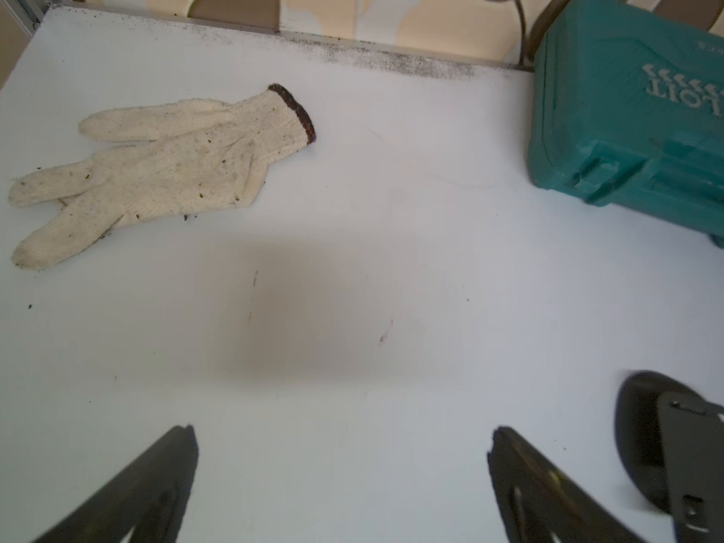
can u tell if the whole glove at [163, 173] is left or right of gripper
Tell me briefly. Left, that's it.
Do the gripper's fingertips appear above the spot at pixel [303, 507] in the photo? Yes.
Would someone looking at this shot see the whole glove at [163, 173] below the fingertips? No.
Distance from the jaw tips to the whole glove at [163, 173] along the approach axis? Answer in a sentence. I'd say 17 cm.
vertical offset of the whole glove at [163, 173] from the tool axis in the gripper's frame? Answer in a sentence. Nudge it 5 cm up.
